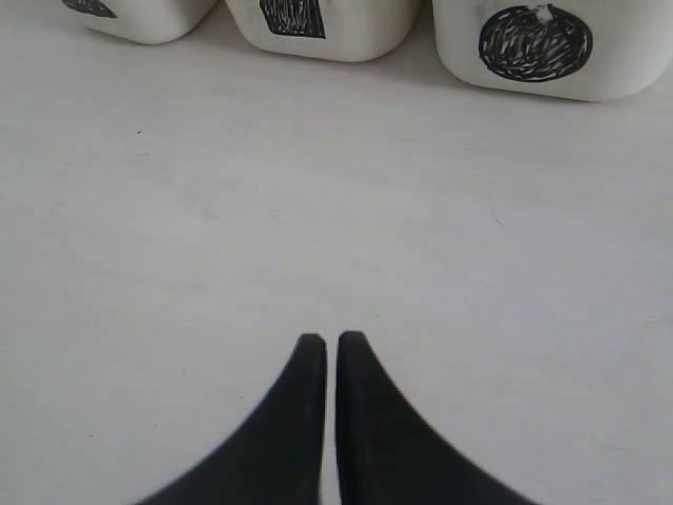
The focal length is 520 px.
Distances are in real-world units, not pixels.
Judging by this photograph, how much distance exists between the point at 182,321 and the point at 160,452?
0.263 ft

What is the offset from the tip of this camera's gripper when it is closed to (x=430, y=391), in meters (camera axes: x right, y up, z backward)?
(0.054, -0.058, -0.172)

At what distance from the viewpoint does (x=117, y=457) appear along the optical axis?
1.006 feet

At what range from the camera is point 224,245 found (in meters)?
0.37

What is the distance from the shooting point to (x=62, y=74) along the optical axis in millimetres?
505

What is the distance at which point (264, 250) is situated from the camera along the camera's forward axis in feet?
1.18

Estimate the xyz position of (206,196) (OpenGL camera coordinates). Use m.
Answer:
(-0.097, 0.027, -0.394)

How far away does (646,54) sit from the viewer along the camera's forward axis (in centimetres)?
32.3

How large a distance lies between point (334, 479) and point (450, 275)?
13.6 cm

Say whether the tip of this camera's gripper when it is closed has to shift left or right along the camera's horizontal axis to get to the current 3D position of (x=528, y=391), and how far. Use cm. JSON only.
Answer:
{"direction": "right", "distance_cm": 10.5}

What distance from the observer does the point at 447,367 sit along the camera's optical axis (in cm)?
29.7

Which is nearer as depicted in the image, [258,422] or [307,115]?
[258,422]

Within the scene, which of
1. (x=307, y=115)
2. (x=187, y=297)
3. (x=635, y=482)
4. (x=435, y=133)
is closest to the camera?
(x=635, y=482)

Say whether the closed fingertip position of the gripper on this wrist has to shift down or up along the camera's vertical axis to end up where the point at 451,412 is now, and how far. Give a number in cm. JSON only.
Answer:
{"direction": "down", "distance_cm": 6.7}

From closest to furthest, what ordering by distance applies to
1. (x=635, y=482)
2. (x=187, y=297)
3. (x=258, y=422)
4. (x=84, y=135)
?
1. (x=258, y=422)
2. (x=635, y=482)
3. (x=187, y=297)
4. (x=84, y=135)

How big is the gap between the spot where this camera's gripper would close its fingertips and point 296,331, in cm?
20.9

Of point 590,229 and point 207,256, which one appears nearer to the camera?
point 590,229

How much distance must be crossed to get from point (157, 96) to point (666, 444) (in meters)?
0.44

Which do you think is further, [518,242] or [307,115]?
[307,115]

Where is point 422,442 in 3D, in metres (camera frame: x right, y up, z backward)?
(0.013, -0.030, -0.075)

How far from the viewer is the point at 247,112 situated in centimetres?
43.2

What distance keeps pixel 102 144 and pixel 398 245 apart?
0.27 m

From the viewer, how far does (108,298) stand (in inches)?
14.33

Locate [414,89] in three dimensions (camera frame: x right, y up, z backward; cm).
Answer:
(6.3, 11.2, -41.0)

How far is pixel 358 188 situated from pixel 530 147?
0.12 m

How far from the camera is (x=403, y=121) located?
39.6 cm

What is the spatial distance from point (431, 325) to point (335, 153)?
0.15 meters
